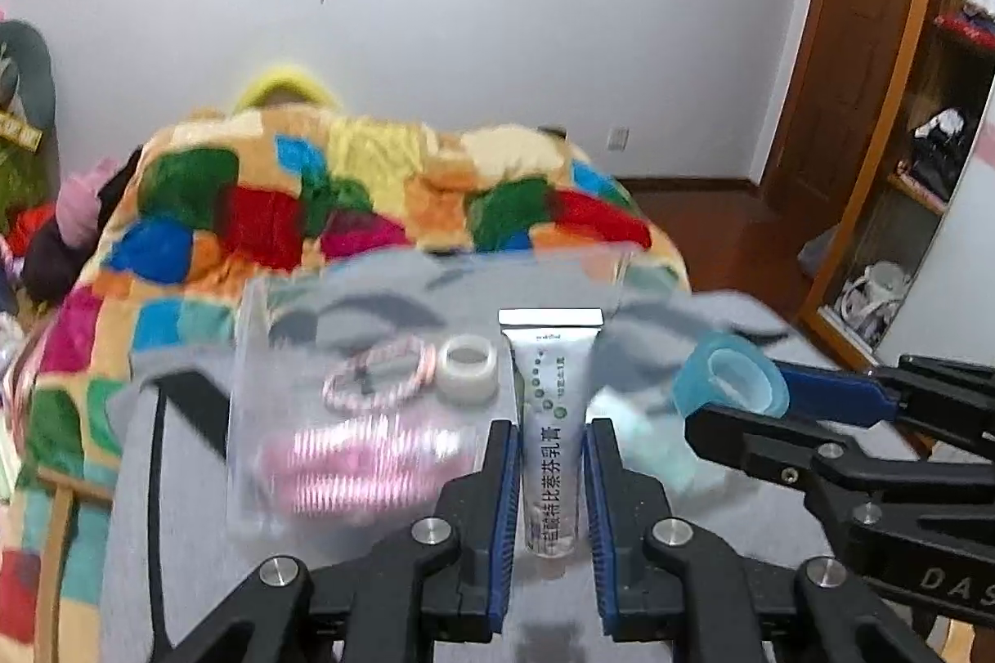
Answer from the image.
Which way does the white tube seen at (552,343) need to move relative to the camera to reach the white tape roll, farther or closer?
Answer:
farther
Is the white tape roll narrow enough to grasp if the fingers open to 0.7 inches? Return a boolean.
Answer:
false
